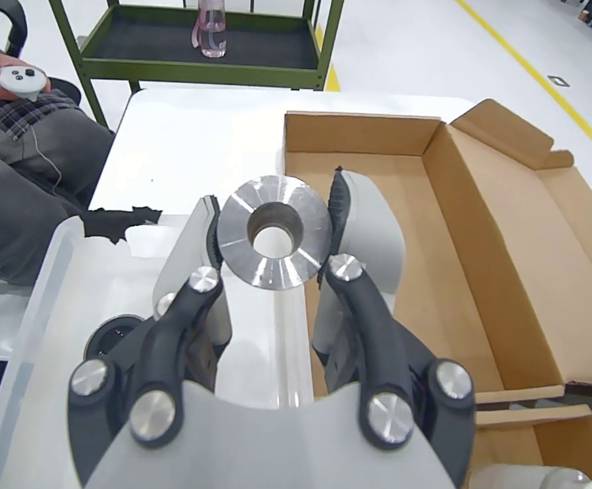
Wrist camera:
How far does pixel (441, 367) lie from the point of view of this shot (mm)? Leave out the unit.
76
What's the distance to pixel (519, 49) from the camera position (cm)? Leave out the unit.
199.4
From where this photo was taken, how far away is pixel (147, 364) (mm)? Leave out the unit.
70
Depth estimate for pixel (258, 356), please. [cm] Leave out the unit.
31.2
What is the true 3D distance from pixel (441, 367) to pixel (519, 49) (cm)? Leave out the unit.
279.9
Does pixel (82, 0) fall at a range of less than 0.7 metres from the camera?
No
